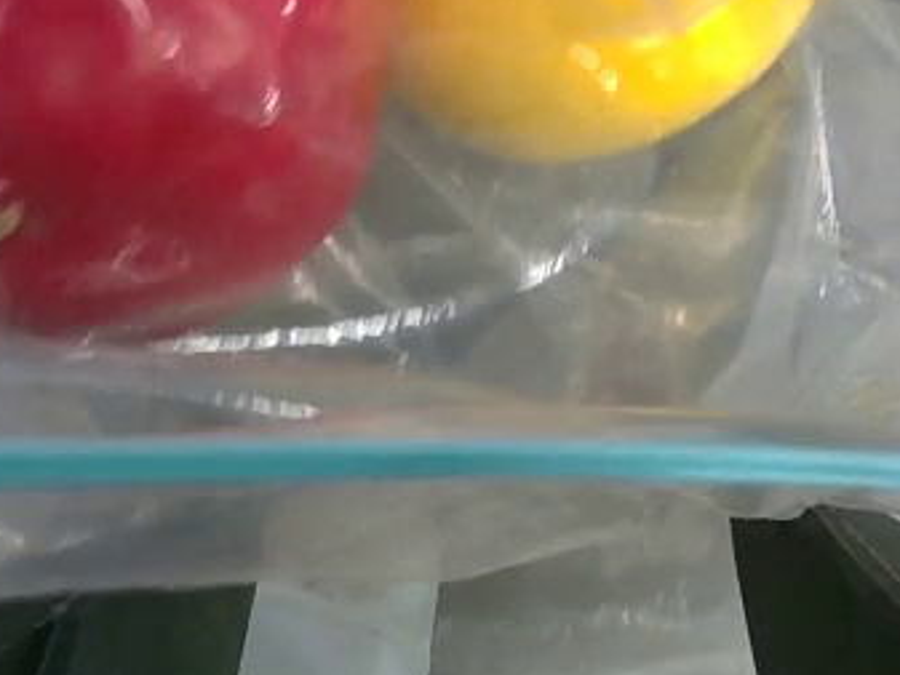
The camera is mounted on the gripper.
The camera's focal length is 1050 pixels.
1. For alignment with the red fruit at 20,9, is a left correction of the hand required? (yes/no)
yes
